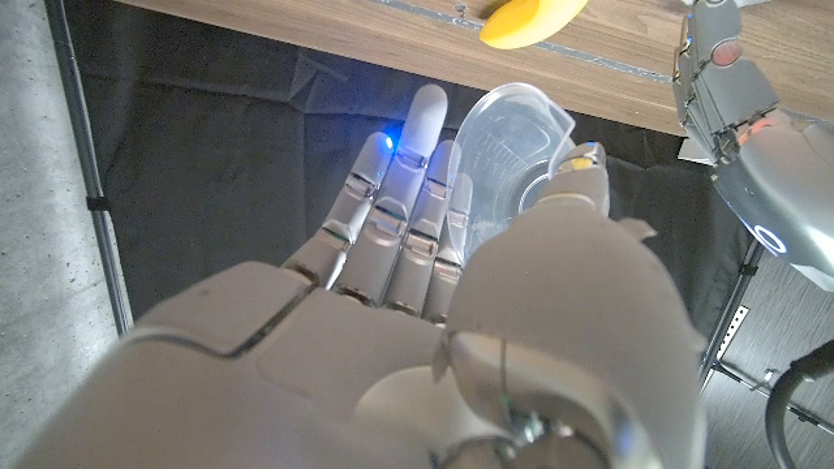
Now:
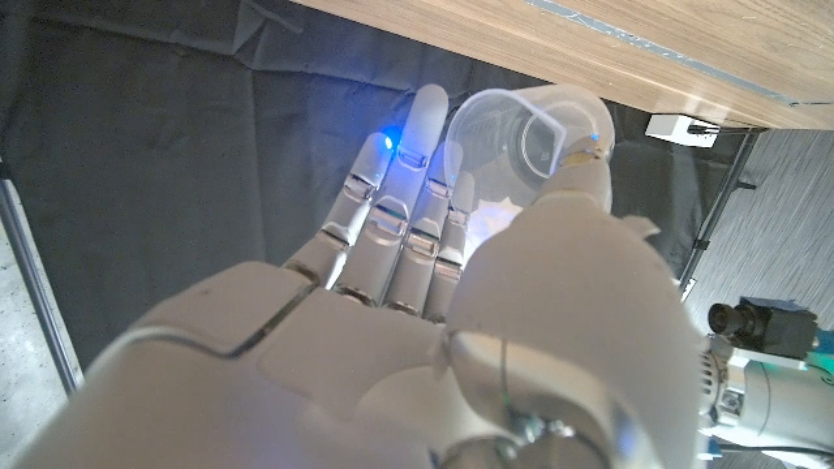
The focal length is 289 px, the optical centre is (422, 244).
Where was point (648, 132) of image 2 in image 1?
[680, 156]
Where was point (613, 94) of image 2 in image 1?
[640, 121]
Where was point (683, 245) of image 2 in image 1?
[728, 271]
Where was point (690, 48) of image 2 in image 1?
hidden
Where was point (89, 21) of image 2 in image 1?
[179, 81]
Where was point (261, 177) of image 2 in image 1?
[307, 206]
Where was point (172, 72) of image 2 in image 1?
[239, 118]
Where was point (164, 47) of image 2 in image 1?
[235, 98]
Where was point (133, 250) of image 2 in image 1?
[197, 270]
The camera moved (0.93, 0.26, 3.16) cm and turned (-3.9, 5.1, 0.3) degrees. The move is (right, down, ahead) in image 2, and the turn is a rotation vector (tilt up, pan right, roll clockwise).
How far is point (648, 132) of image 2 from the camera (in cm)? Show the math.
In image 1: (680, 156)
Lens distortion: small
With the camera's turn undone = (680, 156) rotated by (3.9, -5.1, -0.3) degrees = (642, 140)
Disparity in y = 140 - 132 = 8 px, too small to triangulate
Depth by eye ≈ 69.9 cm
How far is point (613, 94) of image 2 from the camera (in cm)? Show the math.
In image 1: (640, 121)
Lens distortion: small, but non-square pixels can throw off triangulation
Depth by eye ≈ 60.3 cm
